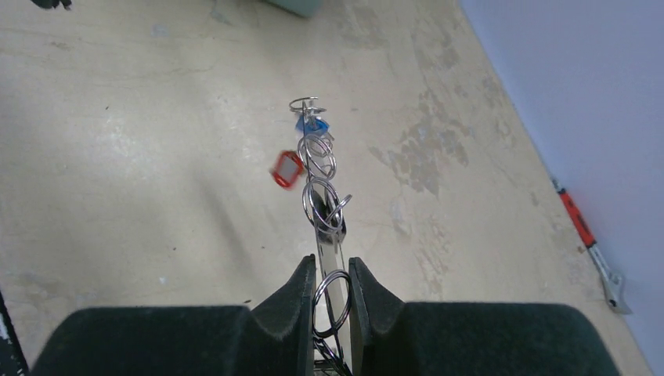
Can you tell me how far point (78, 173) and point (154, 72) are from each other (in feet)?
0.402

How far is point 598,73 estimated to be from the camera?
0.525m

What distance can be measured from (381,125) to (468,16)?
0.360 m

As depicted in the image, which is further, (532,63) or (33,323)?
(532,63)

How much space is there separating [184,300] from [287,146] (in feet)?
0.613

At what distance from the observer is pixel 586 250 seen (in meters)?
0.586

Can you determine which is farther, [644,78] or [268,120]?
[644,78]

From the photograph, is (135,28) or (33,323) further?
(135,28)

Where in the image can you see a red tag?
(286,168)

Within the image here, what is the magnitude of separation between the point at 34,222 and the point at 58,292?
0.058m

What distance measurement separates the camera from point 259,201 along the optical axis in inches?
13.74

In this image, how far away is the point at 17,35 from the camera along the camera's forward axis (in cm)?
29.5

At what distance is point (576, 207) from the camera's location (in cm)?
61.1

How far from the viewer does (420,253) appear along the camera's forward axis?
421mm

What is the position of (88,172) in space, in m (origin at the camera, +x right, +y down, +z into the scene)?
(-0.215, -0.017, 0.289)

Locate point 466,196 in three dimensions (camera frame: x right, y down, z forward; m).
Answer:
(0.183, 0.005, 0.487)

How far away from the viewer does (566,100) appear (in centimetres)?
57.1

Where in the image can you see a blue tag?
(309,128)

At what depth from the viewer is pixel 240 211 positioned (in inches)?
13.30
